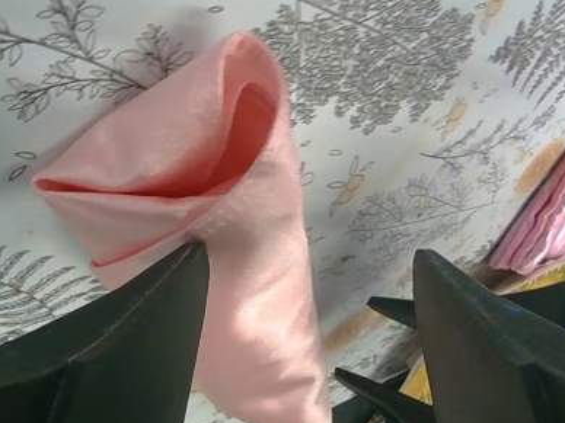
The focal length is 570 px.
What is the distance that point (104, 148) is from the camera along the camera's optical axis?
14.4 centimetres

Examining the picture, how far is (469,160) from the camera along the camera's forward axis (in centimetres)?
29.8

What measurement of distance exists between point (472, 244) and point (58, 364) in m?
0.360

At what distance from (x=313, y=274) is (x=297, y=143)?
0.094 metres

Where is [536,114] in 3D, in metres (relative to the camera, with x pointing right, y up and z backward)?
(0.143, 0.055, -0.311)

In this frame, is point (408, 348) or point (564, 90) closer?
point (564, 90)

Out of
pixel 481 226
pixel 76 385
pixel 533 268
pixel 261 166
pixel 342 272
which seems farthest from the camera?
pixel 533 268

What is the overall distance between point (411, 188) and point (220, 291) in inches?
5.48

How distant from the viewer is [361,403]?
0.511m

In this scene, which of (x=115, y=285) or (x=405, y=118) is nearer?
(x=115, y=285)

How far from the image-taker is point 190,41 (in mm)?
146

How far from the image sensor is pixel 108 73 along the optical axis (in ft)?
0.456

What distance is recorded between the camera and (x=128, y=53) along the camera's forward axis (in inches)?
5.45

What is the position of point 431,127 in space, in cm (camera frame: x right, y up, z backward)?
(6.7, 3.8, -25.0)

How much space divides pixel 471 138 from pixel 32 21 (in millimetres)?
220

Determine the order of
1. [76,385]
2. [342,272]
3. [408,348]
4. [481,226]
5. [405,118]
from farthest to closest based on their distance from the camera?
[408,348] → [481,226] → [342,272] → [405,118] → [76,385]

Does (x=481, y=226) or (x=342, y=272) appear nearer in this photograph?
(x=342, y=272)

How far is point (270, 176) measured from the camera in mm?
146

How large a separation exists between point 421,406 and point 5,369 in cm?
22.4

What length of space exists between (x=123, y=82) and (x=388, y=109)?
0.369ft

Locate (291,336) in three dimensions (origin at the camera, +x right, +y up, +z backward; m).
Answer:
(0.004, -0.044, -0.205)

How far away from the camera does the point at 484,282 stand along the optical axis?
1.506 feet

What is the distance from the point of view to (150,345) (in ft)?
0.343
